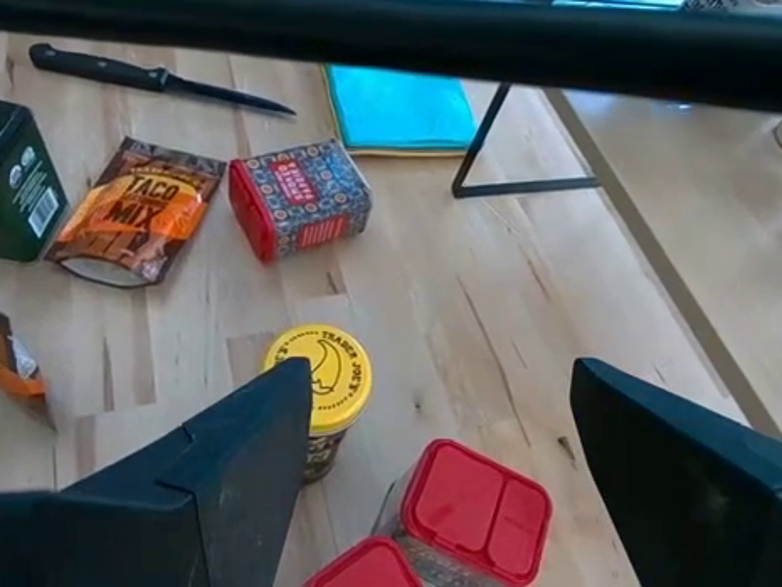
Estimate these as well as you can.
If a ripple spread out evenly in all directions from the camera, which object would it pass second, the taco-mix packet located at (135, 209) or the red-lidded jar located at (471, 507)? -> The taco-mix packet.
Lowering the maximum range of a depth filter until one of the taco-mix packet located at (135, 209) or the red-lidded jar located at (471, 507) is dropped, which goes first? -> The taco-mix packet.
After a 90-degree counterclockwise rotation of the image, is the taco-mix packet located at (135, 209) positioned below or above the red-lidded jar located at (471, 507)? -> Below.
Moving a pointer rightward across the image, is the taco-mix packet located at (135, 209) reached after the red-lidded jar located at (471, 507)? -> No.
